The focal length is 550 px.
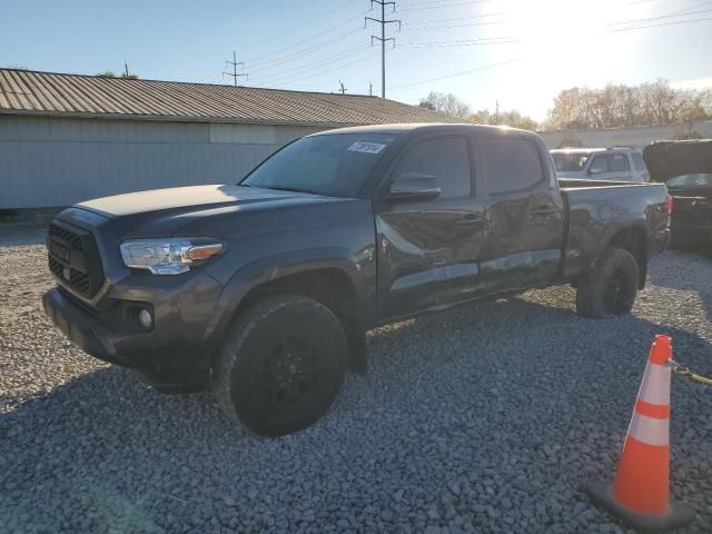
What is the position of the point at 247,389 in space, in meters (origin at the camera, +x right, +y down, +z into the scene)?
(-0.63, 0.71, 3.18)

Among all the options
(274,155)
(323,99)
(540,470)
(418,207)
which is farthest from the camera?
(323,99)

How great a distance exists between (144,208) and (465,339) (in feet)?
10.3

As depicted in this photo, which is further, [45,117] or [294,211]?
[45,117]

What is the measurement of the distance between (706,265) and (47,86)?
18.6 m

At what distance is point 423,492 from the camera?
9.27ft

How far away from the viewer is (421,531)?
2.54 metres

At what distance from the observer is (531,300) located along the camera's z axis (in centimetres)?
661

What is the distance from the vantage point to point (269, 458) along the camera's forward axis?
10.3 feet

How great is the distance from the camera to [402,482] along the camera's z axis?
292cm

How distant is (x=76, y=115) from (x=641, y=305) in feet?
48.3

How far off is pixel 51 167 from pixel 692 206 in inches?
612

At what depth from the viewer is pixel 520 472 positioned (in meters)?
2.99

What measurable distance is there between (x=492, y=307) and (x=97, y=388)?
4112 millimetres

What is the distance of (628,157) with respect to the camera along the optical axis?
13.4 meters

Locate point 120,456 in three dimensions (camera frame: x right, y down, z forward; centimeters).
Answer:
(-136, 110, 318)

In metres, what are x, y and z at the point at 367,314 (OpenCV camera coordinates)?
(0.08, 0.32, 3.71)

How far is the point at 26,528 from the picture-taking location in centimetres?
255

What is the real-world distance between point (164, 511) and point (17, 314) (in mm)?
4193

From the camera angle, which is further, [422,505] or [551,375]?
[551,375]

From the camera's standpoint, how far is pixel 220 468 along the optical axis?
3061mm

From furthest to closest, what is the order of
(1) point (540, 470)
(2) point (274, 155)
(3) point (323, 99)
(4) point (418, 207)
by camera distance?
(3) point (323, 99) → (2) point (274, 155) → (4) point (418, 207) → (1) point (540, 470)

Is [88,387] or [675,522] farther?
[88,387]
